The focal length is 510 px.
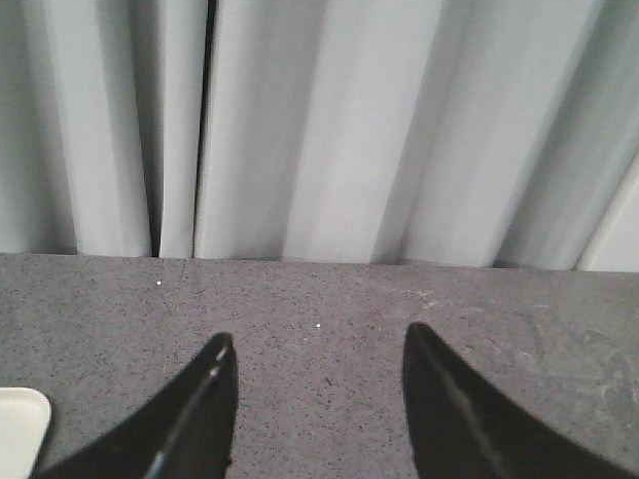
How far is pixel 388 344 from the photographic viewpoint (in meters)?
0.575

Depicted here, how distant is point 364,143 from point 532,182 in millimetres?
245

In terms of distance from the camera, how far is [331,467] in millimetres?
453

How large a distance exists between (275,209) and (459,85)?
27.1 centimetres

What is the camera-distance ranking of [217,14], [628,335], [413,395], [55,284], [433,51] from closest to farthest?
1. [413,395]
2. [217,14]
3. [433,51]
4. [55,284]
5. [628,335]

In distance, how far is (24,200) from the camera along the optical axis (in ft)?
1.961

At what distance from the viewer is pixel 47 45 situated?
1.658 feet

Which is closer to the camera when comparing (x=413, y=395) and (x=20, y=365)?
(x=413, y=395)

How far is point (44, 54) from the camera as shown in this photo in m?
0.518

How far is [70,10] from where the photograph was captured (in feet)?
1.531

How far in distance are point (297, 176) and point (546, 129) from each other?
0.302 m

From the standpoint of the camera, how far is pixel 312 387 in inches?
20.35

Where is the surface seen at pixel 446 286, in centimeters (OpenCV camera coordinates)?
(16.7, 6.1, 67.0)

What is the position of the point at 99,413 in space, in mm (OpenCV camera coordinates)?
(-199, 157, 465)

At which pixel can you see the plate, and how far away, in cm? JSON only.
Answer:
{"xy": [11, 430], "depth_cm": 43.9}

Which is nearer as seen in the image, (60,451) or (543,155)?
(60,451)

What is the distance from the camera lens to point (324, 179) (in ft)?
2.083

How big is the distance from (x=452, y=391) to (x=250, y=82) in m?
0.489
